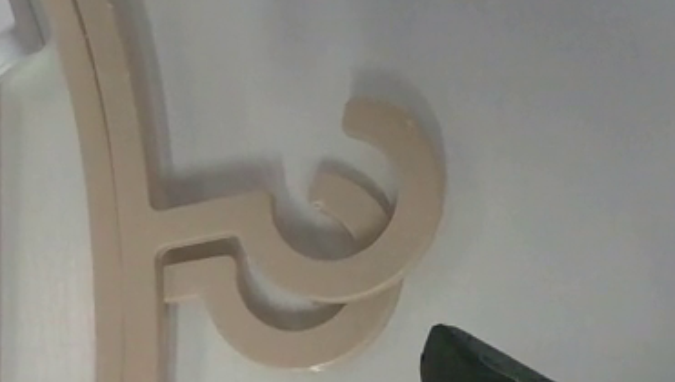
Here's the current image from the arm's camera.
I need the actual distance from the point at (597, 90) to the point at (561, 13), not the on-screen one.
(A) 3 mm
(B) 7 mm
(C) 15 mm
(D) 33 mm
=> (D)
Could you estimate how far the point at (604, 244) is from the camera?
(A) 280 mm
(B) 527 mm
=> (A)
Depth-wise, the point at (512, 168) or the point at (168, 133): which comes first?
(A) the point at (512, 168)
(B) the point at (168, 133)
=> (A)
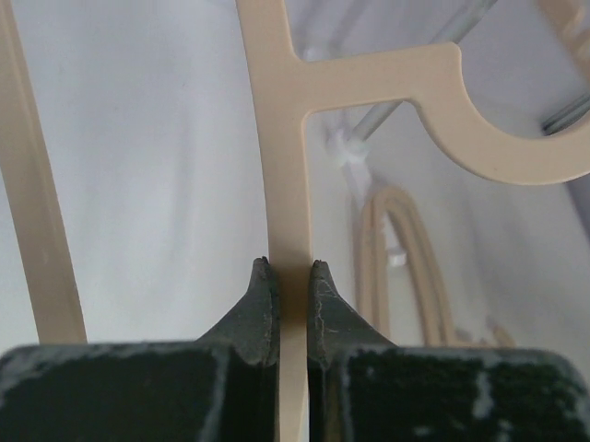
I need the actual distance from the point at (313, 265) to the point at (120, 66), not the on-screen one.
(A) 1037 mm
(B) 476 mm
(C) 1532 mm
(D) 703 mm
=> (B)
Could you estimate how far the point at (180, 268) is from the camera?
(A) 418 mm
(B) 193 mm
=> (A)
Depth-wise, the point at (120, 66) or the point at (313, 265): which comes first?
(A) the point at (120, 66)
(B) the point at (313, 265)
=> (B)
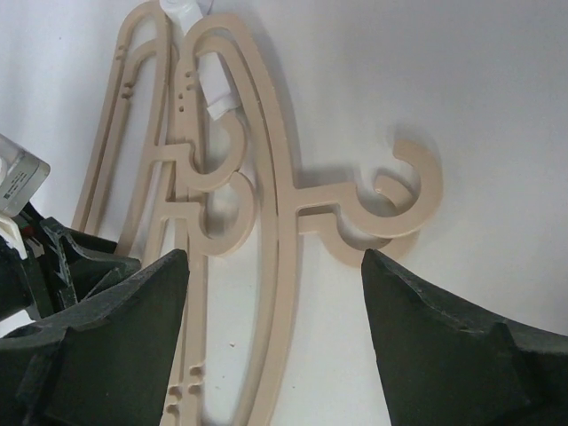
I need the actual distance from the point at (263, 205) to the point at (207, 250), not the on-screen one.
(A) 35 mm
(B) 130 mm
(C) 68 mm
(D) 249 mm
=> (C)
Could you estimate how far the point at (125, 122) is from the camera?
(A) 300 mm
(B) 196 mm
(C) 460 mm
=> (C)
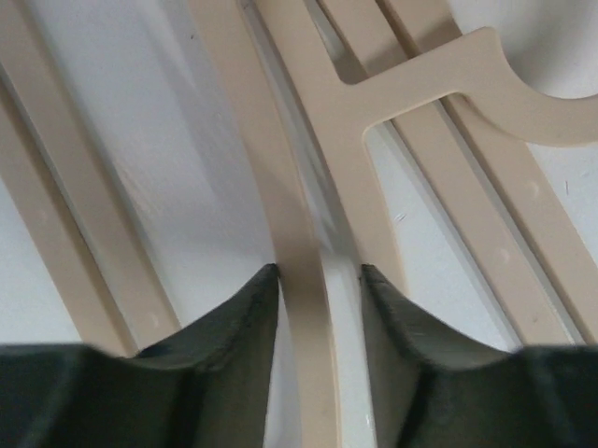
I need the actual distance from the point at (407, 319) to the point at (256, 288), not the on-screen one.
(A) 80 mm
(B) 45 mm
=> (B)
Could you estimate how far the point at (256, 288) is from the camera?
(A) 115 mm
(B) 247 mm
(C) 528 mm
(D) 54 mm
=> (A)
